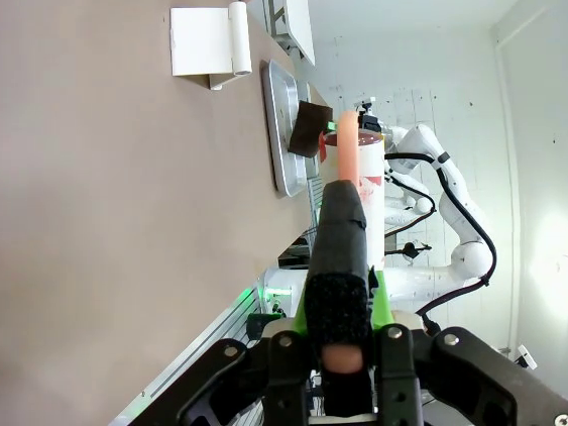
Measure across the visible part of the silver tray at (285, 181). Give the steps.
Physical size ≈ 36.8 cm
Opposite edges: (277, 64), (291, 194)
Apparent size = √((291 − 277)² + (194 − 64)²) = 131 px
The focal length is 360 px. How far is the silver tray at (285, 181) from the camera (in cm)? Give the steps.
Depth = focal length × physical size / apparent size = 360 × 36.8 / 131 = 101.1 cm
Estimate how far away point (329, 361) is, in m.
0.11
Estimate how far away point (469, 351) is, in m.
0.10
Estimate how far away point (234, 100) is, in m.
0.66
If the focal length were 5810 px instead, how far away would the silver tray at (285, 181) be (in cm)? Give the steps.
Depth = focal length × physical size / apparent size = 5810 × 36.8 / 131 = 1632.1 cm
